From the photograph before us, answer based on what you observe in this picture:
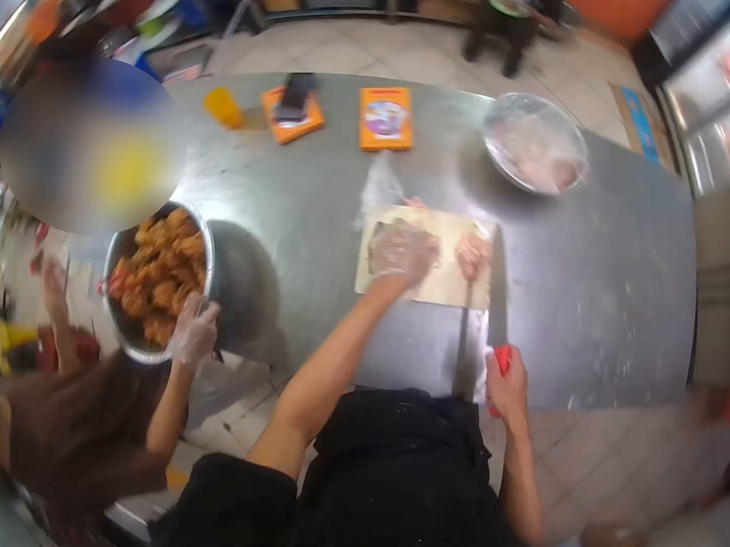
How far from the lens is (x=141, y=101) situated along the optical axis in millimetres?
735

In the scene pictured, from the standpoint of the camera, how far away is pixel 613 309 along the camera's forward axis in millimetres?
627

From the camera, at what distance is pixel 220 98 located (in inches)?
26.39

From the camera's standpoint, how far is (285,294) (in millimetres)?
700

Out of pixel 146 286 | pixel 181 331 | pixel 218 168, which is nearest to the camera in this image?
pixel 181 331

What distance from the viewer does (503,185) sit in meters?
0.73

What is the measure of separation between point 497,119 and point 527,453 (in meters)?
0.69

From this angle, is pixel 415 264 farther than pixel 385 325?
No

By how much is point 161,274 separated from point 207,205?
0.23 meters

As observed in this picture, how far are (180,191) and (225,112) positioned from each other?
0.826 ft

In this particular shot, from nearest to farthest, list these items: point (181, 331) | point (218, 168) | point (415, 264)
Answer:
point (415, 264)
point (181, 331)
point (218, 168)

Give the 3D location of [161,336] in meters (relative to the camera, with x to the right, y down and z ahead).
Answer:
(-0.485, 0.145, 0.632)

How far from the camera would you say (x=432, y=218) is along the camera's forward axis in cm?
69.3

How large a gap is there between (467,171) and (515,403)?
0.53m

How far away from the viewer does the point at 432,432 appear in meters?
0.43

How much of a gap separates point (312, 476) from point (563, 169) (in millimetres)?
774

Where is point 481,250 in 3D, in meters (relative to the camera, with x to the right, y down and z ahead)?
(0.249, -0.050, 0.655)

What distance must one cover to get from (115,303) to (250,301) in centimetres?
35.6

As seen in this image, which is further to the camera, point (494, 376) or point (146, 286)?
point (146, 286)

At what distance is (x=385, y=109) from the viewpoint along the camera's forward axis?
72.5cm

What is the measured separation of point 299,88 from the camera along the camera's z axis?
75.8 cm

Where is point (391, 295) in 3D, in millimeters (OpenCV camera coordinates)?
(37, 31, 451)

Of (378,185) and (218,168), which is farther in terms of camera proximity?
(218,168)
